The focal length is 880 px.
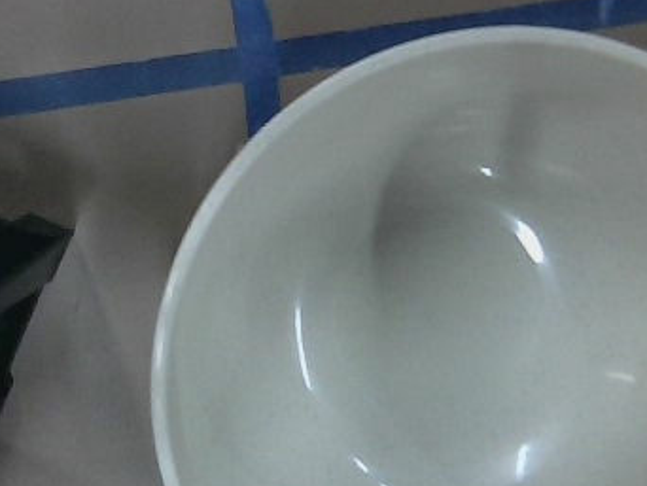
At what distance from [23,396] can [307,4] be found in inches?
5.44

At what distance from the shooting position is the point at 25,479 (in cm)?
25.5

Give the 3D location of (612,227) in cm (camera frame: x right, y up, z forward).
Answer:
(7.8, 0.4, 24.2)

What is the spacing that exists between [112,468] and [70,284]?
0.056 meters

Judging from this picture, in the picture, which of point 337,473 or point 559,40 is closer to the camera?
point 559,40

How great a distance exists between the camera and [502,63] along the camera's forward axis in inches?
7.61

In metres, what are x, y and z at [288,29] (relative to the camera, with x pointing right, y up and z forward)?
(-0.010, 0.059, 0.242)

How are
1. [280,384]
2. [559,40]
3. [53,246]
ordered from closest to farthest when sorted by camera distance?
[559,40], [53,246], [280,384]

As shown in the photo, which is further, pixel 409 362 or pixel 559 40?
pixel 409 362

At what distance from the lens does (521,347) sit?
0.862 ft

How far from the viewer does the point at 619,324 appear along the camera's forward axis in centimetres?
25.1

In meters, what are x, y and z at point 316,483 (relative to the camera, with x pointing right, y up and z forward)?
(-0.002, -0.066, 0.243)

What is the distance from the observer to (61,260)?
0.247 meters

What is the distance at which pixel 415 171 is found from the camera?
0.825 ft

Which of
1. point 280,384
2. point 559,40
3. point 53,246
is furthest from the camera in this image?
point 280,384

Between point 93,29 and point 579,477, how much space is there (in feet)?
0.598

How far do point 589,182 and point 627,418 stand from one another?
0.215 feet

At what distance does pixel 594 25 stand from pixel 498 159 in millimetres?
46

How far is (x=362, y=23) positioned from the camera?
0.243 meters

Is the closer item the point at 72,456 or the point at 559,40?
the point at 559,40

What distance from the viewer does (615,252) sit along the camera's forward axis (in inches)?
9.65

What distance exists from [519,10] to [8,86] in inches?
5.65

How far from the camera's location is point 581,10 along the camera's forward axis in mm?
248
